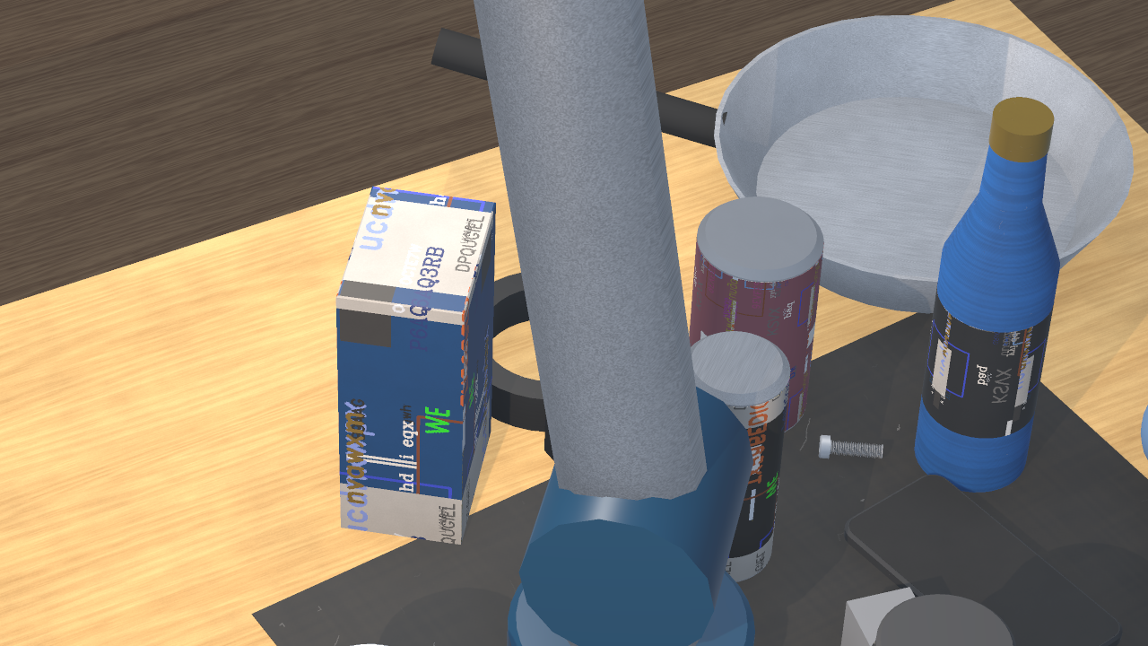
1. Find the distance between the box @ 415,363 and the camera. Reply in plain English.
1.64 meters or so.
2. I want to know how far the point at 1065,214 is from the camera. Reply in plain English.
Approximately 1.93 meters.
3. Tell me the distance between the camera and the bolt @ 847,449. Reply in plain English.
I'd estimate 1.77 meters.
4. In the actual world, the can @ 760,282 is how far from the box @ 415,363? Reply in plain English.
Estimated: 0.19 meters.
5. Looking at this photo, what's the depth of the can @ 760,282? Reply in plain English.
That's 1.71 meters.
6. From where this photo was taken, how far away is the bottle @ 992,313? Reply in plain English.
Depth: 1.68 meters.
7. Estimate depth: the point at 1010,301. Reply in plain English.
Somewhere near 1.67 meters.
